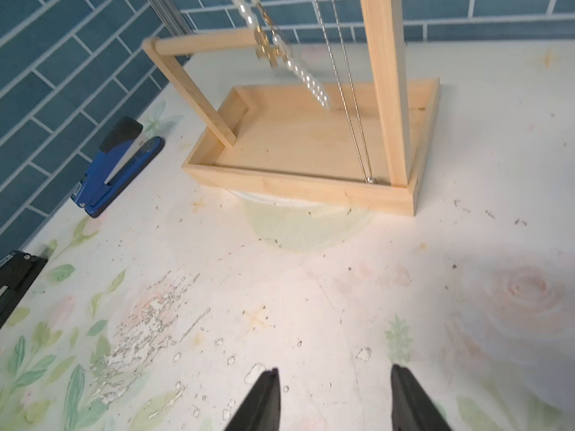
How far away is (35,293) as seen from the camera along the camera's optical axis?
1.507 ft

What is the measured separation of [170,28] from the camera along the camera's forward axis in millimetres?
695

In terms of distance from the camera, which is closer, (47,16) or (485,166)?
(485,166)

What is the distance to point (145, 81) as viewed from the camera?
692 millimetres

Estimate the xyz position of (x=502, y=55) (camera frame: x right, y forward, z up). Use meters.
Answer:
(0.278, 0.327, 0.193)

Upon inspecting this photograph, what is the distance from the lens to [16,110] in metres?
0.552

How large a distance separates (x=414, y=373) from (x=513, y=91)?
1.029ft

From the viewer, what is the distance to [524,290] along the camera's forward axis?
202 millimetres

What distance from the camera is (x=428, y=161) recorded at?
0.971 ft

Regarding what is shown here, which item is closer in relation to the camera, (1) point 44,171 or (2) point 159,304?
(2) point 159,304

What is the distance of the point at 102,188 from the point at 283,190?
0.317 metres

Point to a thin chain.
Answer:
(353, 92)

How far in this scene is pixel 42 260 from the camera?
482 millimetres

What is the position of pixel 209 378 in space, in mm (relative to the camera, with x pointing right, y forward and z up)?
(-72, 280, -146)

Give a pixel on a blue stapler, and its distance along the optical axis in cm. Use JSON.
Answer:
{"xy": [118, 168], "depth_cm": 51.2}

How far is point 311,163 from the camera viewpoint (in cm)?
36.5

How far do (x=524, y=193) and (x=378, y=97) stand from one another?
17.8cm

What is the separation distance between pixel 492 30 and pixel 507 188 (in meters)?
0.258
